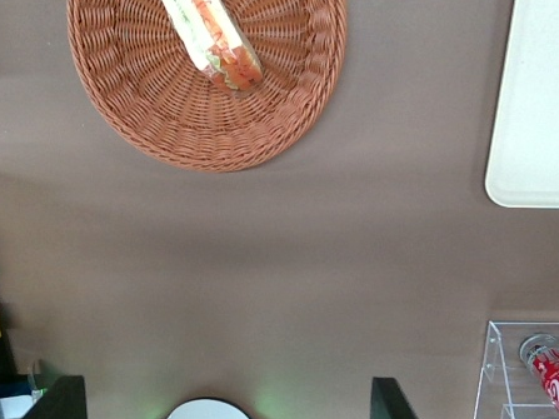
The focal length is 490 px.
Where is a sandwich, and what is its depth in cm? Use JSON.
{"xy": [219, 48], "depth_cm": 44.5}
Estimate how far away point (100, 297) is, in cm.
69.4
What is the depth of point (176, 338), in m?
0.710
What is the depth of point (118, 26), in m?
0.548
